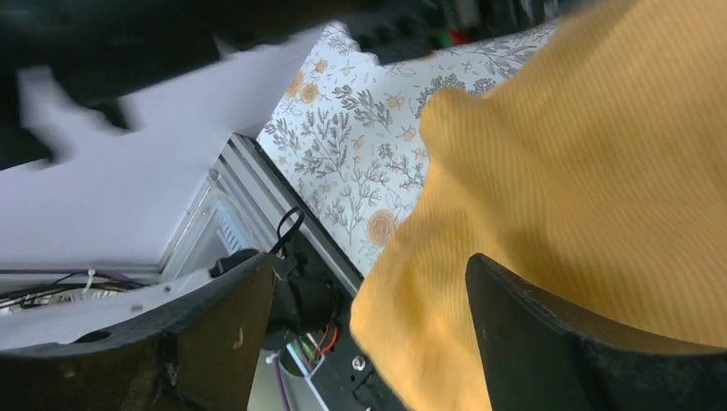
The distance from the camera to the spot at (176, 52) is 4.9 inches.
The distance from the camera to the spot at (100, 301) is 12.1 inches.
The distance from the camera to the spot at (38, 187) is 20.5 inches.
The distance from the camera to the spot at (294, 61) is 23.6 inches.
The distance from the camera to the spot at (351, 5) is 5.5 inches.
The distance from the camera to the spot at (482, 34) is 5.2 inches.
